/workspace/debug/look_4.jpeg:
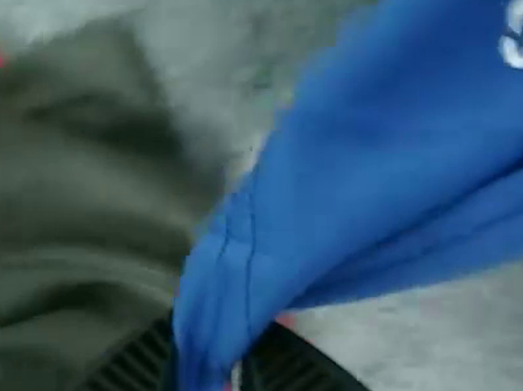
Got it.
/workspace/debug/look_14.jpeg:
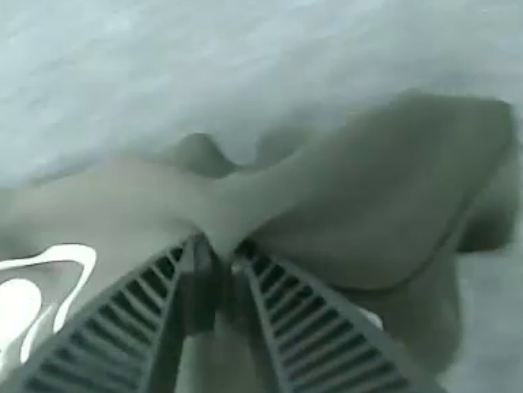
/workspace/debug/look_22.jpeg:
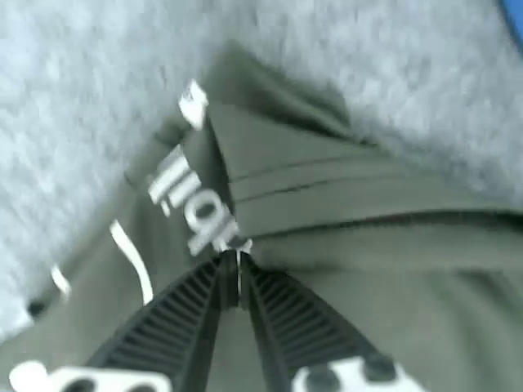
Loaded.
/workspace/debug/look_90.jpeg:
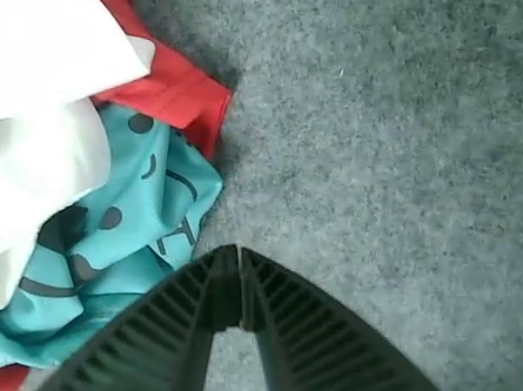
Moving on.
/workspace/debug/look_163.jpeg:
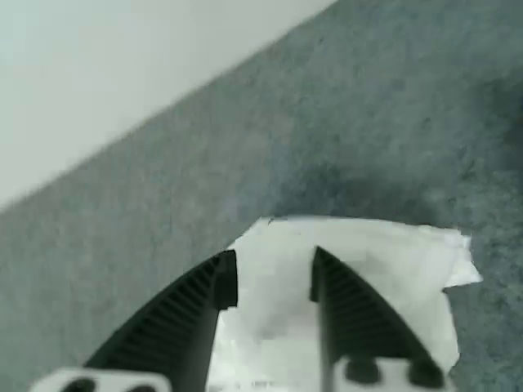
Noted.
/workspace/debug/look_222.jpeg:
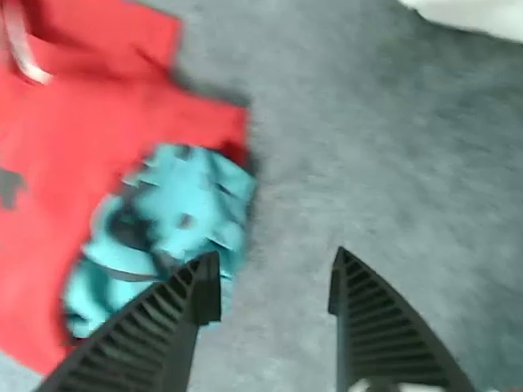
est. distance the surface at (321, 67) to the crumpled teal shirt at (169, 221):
0.123 metres
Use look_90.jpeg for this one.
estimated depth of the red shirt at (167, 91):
0.198 metres
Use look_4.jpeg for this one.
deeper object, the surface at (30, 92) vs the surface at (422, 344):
The surface at (422, 344)
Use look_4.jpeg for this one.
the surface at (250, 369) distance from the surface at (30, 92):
0.106 metres
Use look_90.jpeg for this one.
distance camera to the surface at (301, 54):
0.230 metres
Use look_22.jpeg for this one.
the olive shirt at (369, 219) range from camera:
0.119 metres
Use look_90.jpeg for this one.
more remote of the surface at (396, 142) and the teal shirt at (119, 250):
The surface at (396, 142)
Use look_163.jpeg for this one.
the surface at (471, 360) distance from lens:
0.275 metres
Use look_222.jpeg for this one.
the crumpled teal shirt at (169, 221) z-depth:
0.240 metres
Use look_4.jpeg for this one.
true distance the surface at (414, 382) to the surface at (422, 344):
0.014 metres
